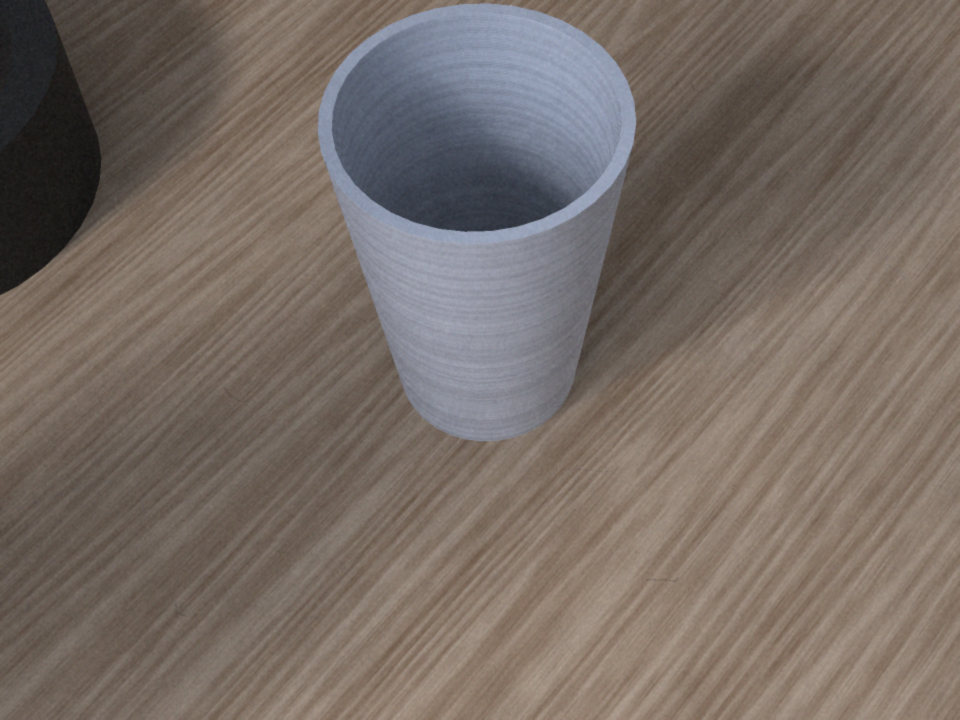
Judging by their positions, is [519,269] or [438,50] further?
[438,50]

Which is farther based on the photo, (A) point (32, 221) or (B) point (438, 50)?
(A) point (32, 221)

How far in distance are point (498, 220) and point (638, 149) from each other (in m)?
0.075

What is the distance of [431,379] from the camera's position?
1.156ft

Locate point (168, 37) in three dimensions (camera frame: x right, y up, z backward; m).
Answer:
(-0.100, 0.104, -0.461)

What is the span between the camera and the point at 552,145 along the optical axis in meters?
0.346

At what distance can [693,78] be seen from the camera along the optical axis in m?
0.445

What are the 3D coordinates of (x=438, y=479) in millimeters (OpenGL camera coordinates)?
(-11, -31, -372)

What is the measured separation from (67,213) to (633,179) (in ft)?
0.541

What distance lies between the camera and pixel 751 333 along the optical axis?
1.292 ft

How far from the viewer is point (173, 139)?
17.23 inches

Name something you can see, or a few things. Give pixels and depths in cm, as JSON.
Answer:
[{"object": "cup", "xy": [473, 163], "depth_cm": 36.0}]

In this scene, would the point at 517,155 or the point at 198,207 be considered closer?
the point at 517,155

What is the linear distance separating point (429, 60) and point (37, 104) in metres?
0.118

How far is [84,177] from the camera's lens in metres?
0.417

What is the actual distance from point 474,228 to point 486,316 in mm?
67

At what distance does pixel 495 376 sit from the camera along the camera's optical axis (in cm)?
34.3

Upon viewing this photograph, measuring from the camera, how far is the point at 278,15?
1.526 ft
